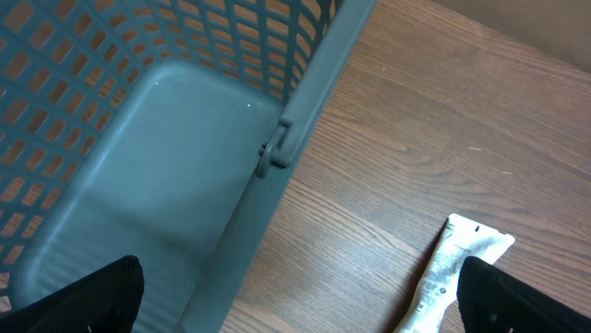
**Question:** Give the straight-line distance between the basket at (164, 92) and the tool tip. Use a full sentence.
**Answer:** The gap between the jaw tips and the basket at (164, 92) is about 39.7 centimeters.

